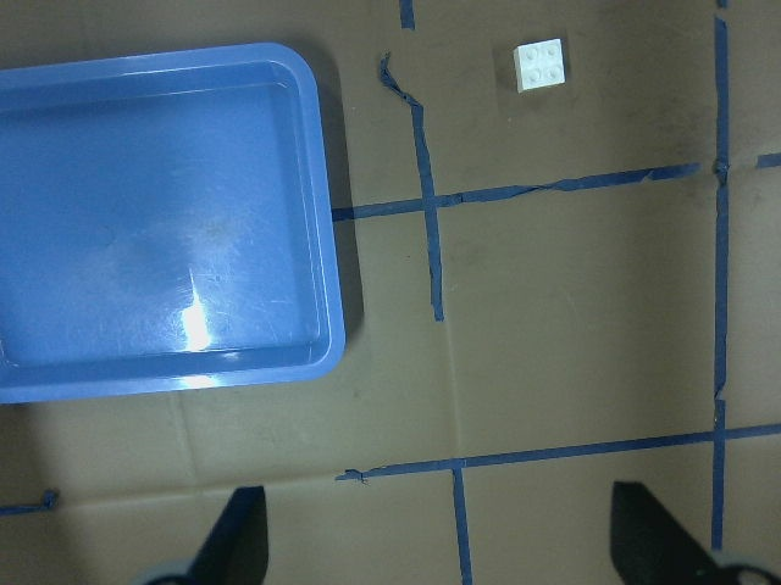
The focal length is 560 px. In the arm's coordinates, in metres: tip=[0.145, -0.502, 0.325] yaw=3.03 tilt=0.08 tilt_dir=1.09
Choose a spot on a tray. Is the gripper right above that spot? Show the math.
Tray: at (169, 262)
Spot straight below the gripper: (419, 296)
Gap right in the image ~ -0.213 m
Gap up in the image ~ 0.032 m
Image right, in the arm's axes = (cos(yaw), sin(yaw)) = (cos(3.03), sin(3.03)) = (-0.994, 0.111)
Image up, in the arm's axes = (-sin(yaw), cos(yaw)) = (-0.111, -0.994)
Move = gap right * image right + gap up * image up = -0.213 * (-0.994, 0.111) + 0.032 * (-0.111, -0.994) = (0.208, -0.055) m
Goal = tip + move = (0.145, -0.502) + (0.208, -0.055) = (0.353, -0.557) m
Length of the move = sqrt(0.208**2 + (-0.055)**2) = 0.215 m
Lined up (within 0.02 m)? 0.215 >= 0.02, so no
